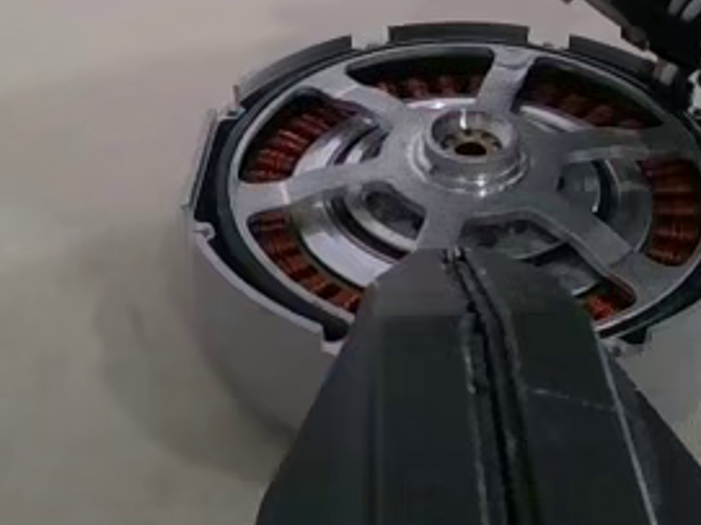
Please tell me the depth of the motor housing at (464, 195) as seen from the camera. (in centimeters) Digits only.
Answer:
15.5
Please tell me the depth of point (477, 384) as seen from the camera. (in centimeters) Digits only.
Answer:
7.1
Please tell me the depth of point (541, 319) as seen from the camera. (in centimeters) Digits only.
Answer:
7.6
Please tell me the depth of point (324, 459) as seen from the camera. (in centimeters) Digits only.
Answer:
6.8
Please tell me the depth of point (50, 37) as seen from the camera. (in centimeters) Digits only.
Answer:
24.8
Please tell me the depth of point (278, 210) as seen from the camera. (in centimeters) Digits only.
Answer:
15.8
